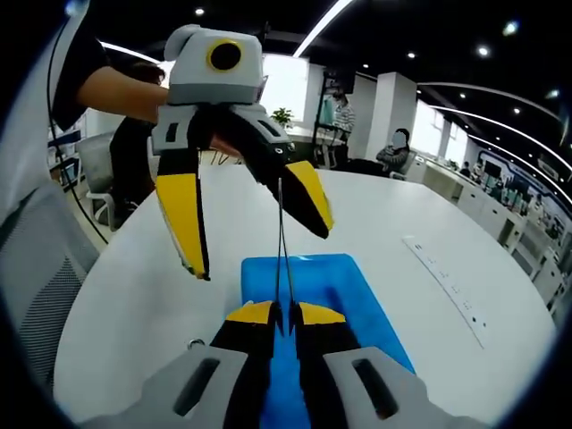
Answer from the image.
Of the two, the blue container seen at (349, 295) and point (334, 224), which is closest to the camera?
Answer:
the blue container seen at (349, 295)
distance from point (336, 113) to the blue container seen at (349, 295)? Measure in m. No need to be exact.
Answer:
approximately 1.9 meters
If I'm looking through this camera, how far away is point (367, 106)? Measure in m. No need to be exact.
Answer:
approximately 3.7 meters
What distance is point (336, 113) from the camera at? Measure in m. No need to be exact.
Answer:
approximately 1.7 meters
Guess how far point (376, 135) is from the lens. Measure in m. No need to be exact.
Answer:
approximately 3.6 meters
